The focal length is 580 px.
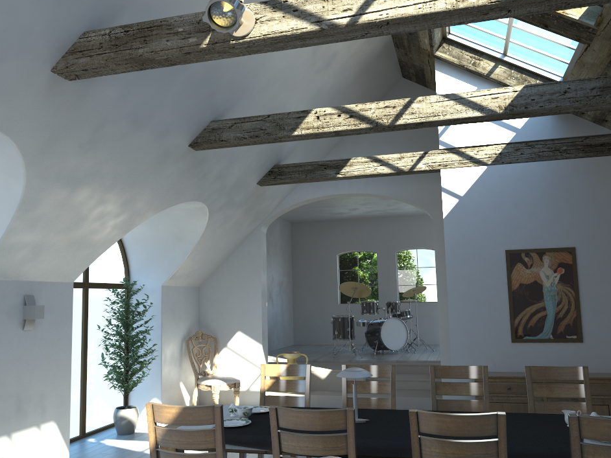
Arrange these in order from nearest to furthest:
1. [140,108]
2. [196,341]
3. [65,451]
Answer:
[140,108]
[65,451]
[196,341]

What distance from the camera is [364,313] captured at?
11.1 metres

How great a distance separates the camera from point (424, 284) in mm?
13193

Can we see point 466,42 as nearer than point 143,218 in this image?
No

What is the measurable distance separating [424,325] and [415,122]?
342 inches

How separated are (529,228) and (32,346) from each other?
5.38 metres

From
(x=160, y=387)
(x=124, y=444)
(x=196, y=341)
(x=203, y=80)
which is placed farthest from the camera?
(x=196, y=341)

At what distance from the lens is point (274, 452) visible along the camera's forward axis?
3.10 metres

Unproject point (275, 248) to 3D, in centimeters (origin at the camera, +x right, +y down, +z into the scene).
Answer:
(-67, 43, 1276)

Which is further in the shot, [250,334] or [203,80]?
[250,334]

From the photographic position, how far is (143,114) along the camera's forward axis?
4.77 metres

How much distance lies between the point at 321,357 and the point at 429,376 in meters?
2.20

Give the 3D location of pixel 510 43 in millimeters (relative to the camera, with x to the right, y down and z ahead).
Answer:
(2270, -2059, 6389)

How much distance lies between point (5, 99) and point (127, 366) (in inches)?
169

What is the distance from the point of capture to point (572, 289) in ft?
21.0

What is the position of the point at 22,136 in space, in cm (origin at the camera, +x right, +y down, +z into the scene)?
(-197, -65, 399)

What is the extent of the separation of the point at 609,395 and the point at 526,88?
130 inches

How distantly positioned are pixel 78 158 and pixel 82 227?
3.26ft

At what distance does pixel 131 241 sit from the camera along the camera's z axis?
7788 mm

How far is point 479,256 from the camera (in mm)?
6697

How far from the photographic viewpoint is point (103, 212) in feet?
17.8

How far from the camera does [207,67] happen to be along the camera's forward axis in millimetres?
4911

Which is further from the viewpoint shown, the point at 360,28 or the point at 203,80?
the point at 203,80
